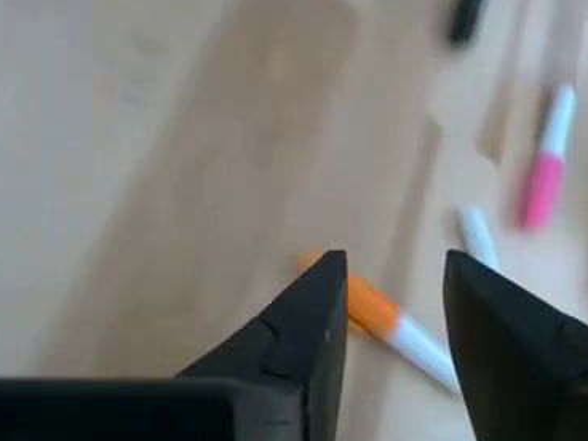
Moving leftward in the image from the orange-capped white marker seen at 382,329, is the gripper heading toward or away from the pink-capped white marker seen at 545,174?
away from
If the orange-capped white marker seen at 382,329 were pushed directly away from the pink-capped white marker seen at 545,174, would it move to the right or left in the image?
left
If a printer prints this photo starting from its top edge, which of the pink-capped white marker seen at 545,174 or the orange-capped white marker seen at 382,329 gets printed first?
the pink-capped white marker
